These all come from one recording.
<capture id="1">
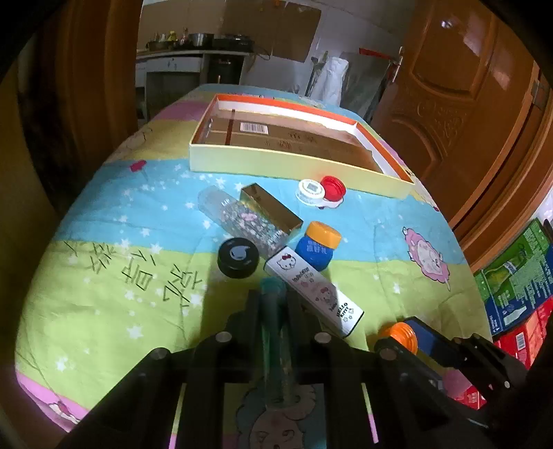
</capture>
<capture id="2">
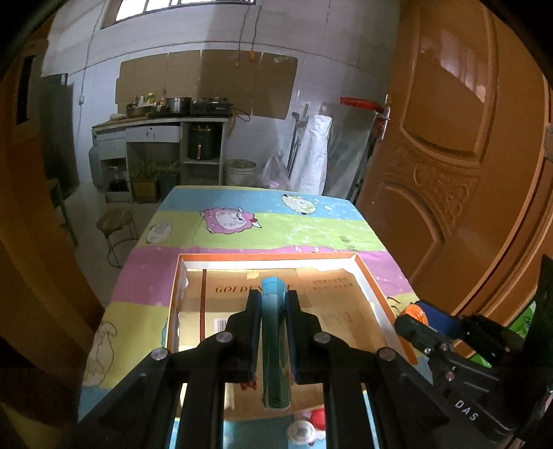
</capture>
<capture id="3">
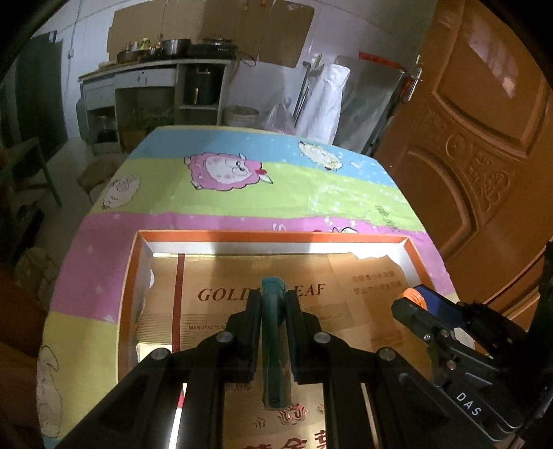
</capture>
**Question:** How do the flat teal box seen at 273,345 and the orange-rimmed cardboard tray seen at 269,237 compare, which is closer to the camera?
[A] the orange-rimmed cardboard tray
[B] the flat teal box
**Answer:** B

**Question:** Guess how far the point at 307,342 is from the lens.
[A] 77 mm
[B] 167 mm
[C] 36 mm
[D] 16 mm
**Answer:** A

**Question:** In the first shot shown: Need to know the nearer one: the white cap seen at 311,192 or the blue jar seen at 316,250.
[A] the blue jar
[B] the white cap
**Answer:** A

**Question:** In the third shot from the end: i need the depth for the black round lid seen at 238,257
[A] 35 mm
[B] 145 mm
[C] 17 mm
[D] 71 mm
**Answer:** B

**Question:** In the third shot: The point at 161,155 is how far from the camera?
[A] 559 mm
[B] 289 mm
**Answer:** B

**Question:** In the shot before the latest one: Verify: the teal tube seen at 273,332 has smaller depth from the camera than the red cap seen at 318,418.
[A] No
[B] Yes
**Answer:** B

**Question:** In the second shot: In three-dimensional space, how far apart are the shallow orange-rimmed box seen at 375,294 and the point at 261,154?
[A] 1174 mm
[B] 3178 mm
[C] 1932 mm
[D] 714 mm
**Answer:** C

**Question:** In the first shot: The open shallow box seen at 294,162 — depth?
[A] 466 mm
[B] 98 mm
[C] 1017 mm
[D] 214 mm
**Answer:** D

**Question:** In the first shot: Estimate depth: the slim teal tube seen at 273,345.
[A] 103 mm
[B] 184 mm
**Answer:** A

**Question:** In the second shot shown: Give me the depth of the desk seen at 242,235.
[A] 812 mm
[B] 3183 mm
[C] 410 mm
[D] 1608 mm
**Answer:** C

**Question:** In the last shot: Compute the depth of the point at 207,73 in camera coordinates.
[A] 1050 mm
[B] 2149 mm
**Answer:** A

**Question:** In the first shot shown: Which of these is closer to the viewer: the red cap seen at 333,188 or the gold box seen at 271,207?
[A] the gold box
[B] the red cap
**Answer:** A

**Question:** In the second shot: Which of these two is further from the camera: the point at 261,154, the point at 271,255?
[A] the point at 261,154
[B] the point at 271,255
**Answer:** A

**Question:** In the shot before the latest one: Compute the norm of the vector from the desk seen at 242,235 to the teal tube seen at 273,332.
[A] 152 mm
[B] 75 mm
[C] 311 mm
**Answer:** C

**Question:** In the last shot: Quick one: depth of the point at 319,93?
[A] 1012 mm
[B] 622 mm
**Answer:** A

